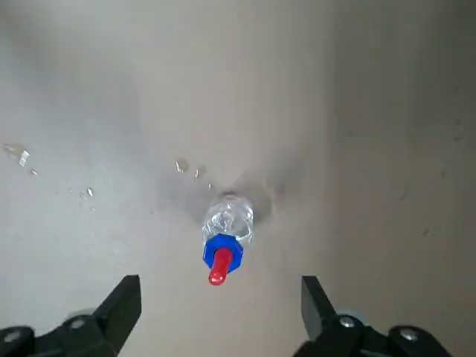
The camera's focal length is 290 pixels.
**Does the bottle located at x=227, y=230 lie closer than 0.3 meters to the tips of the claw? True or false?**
True

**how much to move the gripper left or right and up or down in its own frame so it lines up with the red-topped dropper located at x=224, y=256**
Left: 0.4 centimeters, down: 2.0 centimeters

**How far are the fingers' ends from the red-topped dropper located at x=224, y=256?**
approx 8.8 centimeters

